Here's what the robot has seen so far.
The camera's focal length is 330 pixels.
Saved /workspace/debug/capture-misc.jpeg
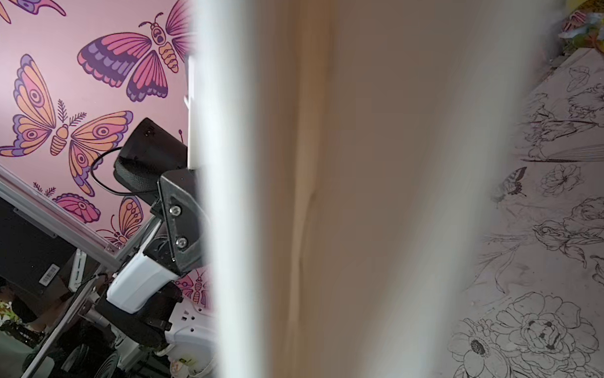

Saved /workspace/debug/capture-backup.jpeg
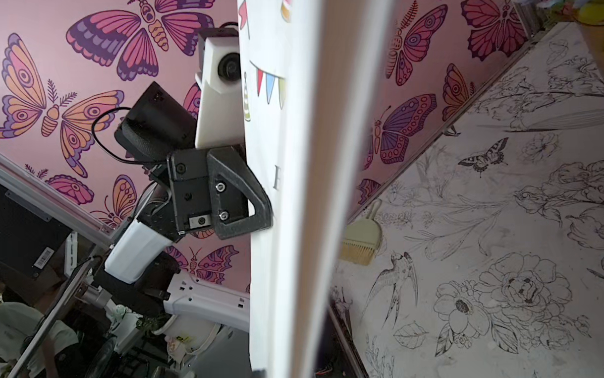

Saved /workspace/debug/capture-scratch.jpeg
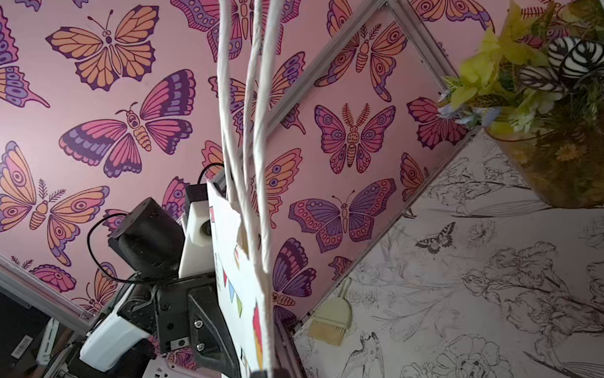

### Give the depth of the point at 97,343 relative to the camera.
16.6in

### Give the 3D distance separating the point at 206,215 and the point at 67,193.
24.5in

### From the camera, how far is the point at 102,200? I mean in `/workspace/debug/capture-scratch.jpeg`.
28.3in

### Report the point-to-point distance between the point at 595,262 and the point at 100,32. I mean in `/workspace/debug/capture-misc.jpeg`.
33.9in

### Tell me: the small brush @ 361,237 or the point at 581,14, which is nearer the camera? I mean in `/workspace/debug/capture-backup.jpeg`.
the point at 581,14

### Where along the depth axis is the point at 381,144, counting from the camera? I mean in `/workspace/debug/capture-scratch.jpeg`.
35.0in

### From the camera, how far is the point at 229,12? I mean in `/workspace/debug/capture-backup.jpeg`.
26.2in

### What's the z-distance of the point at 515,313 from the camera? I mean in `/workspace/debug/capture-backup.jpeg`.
19.1in

